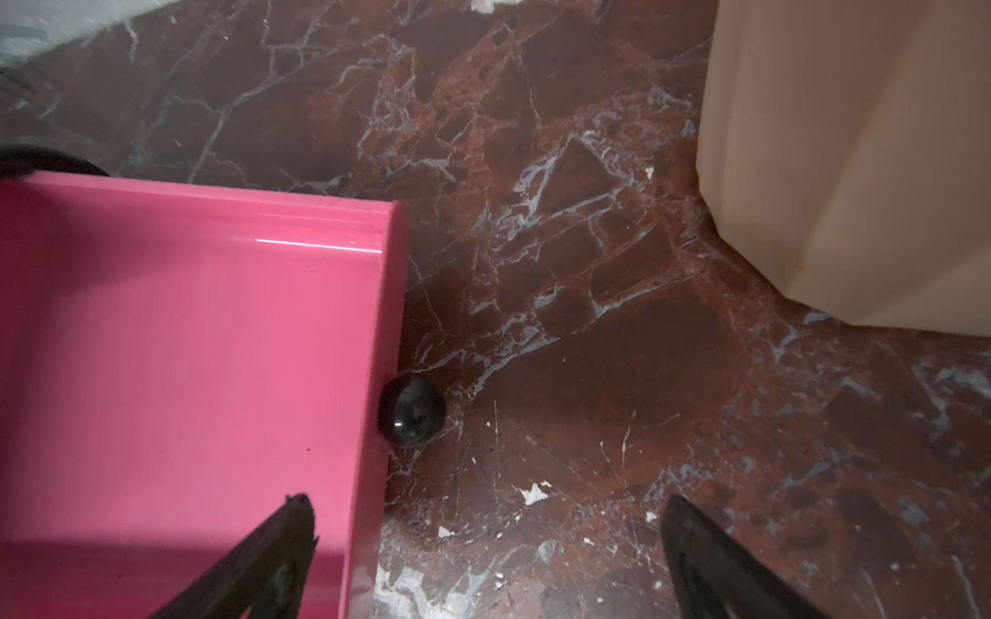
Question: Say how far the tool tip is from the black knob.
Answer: 5.8 cm

